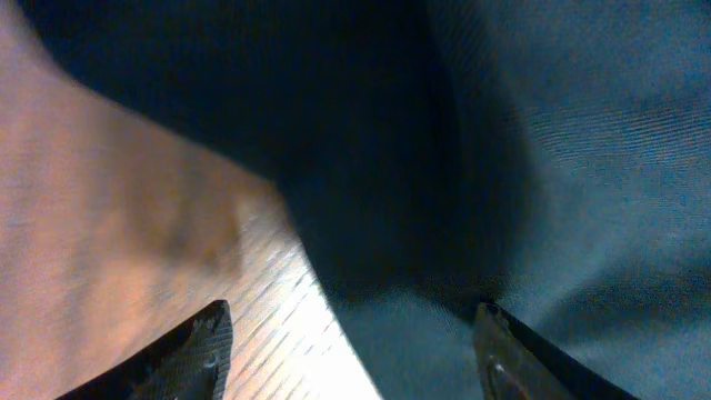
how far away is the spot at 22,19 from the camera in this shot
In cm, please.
Roughly 9.0 cm from the viewpoint.

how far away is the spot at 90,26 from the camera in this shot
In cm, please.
That's 9.0 cm.

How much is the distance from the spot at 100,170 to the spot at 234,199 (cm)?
Just about 3.8 cm.

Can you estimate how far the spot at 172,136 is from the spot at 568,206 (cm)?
Estimated: 10.9 cm.

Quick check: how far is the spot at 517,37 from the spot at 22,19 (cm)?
12.3 cm or so.

